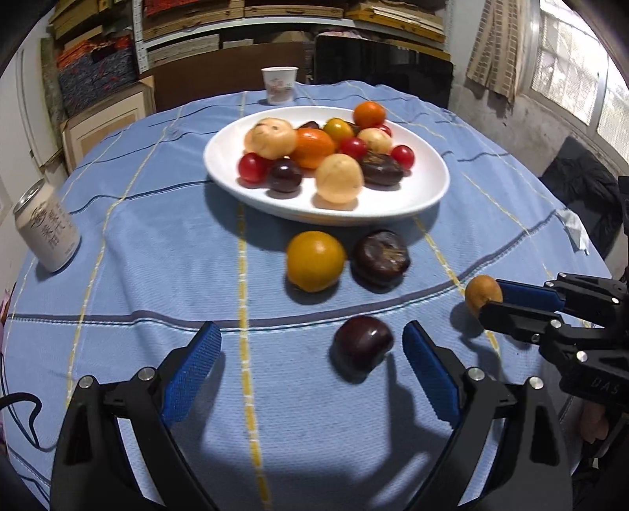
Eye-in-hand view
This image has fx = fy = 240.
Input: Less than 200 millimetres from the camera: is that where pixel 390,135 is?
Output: no
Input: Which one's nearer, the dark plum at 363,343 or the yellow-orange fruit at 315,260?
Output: dark plum
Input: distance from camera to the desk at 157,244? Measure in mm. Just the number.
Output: 177
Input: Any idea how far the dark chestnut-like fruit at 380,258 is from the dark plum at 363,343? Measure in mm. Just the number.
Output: 61
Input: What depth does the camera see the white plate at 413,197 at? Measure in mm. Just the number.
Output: 213
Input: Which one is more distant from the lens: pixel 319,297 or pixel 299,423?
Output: pixel 319,297
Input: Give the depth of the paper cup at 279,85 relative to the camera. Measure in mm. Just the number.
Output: 393
